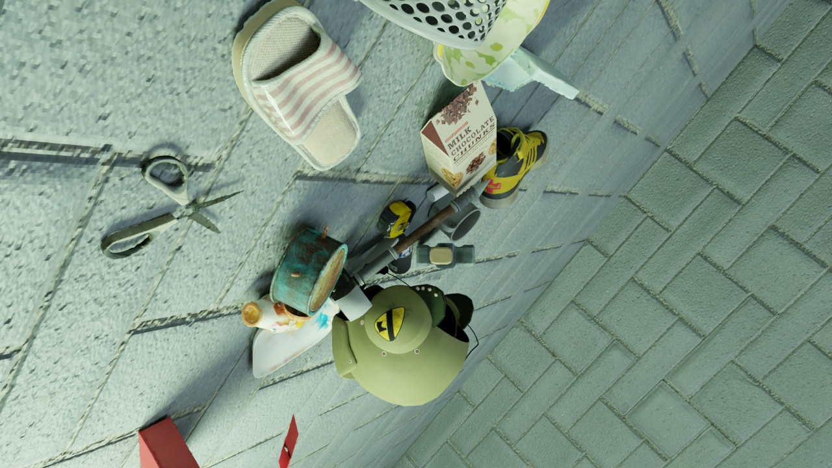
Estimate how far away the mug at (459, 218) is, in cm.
114.4
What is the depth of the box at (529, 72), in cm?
91.5
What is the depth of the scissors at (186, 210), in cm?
63.1
